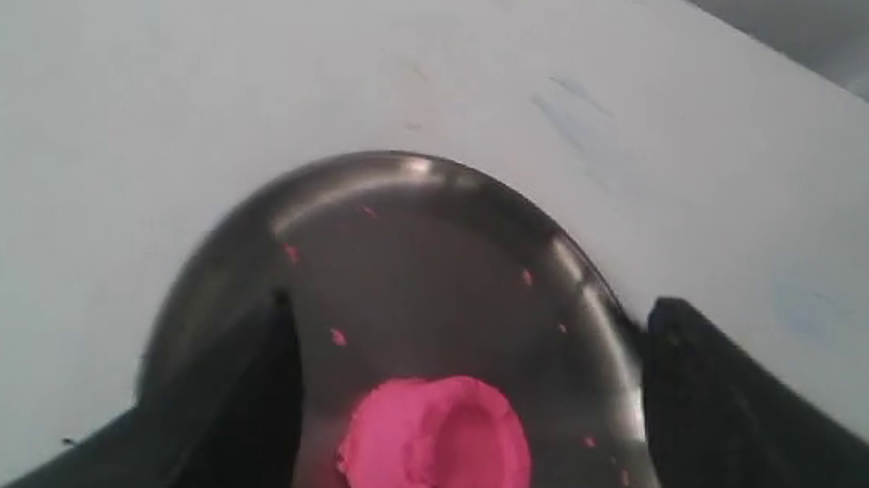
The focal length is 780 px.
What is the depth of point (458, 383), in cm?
32.0
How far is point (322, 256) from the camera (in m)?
0.36
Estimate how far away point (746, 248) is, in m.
0.57
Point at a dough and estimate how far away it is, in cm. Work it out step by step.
Location: (437, 464)
Opposite edges: (340, 473), (532, 466)
Apparent size = √((532 − 340)² + (473 − 466)²) = 192 px
True size ≈ 7.7 cm
Depth = focal length × true size ÷ apparent size = 780 × 7.7 ÷ 192 = 31.3 cm
